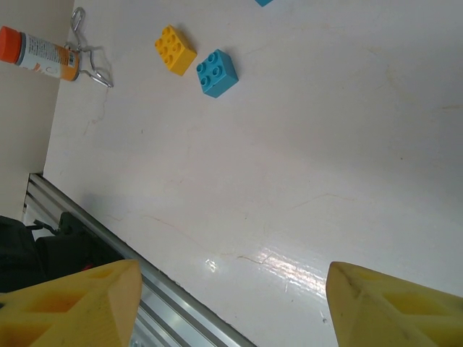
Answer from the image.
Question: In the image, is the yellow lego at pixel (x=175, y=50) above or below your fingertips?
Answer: Above

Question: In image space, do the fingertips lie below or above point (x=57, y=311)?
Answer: Above

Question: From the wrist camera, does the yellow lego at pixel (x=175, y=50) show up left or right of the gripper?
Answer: Left

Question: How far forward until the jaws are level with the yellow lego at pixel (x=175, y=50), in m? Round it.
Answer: 0.27 m

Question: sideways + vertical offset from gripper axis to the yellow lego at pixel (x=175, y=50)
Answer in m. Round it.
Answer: Left 0.06 m and up 0.05 m

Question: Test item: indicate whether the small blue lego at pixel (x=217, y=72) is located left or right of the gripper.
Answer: Left

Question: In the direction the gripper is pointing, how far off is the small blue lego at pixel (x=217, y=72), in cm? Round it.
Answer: 21 cm

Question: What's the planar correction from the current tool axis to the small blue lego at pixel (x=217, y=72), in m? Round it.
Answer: Left 0.02 m and up 0.04 m

